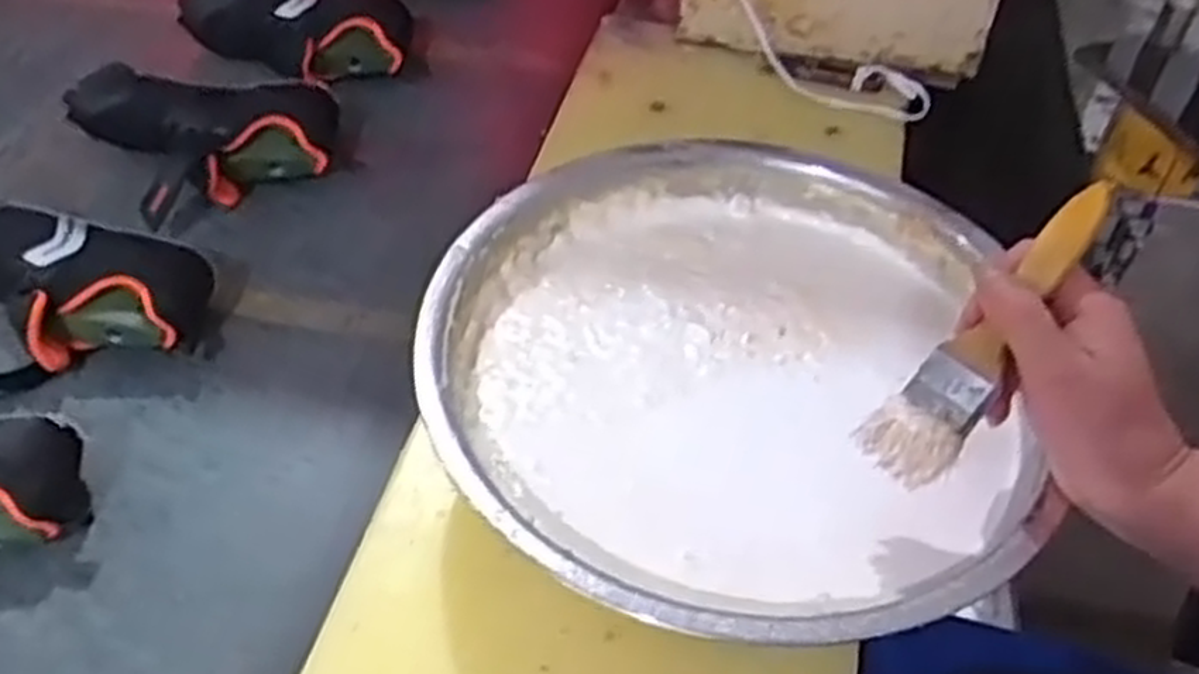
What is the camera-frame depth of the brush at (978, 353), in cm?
48.9
